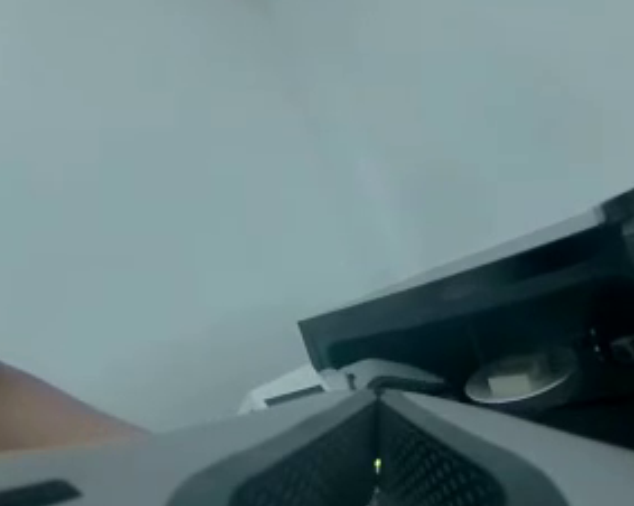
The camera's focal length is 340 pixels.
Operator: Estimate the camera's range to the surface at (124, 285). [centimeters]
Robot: About 60.7 centimeters.
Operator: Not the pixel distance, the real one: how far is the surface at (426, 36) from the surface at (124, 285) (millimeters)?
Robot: About 856 millimeters.
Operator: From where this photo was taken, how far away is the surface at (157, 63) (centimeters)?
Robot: About 78.2 centimeters.
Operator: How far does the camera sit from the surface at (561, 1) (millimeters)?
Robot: About 473 millimeters.
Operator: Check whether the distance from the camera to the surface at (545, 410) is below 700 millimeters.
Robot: Yes.
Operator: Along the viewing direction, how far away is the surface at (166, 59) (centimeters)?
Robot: About 80.0 centimeters.
